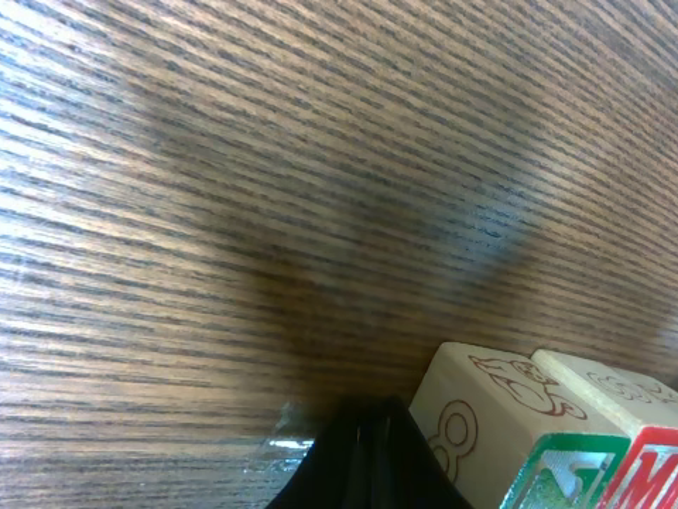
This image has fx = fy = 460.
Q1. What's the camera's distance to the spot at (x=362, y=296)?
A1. 87 millimeters

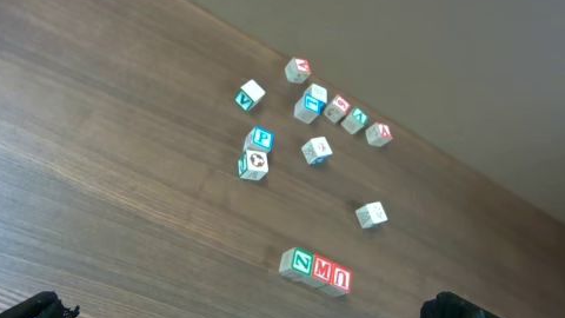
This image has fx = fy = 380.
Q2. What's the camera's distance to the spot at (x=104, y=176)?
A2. 424 millimeters

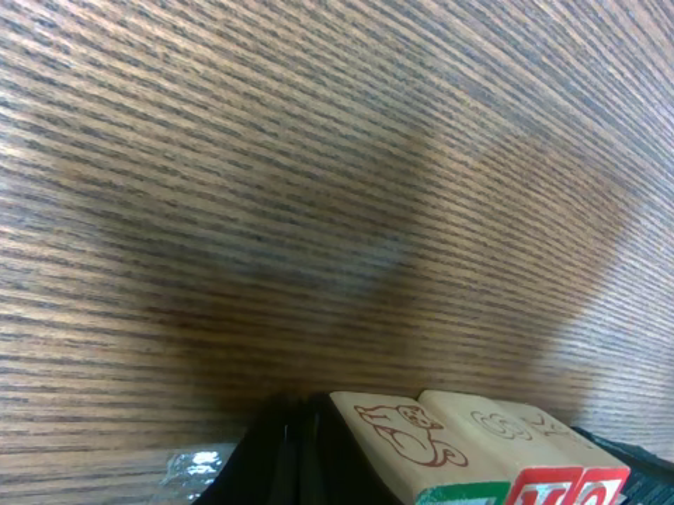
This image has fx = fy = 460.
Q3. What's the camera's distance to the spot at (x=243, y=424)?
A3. 93 millimeters

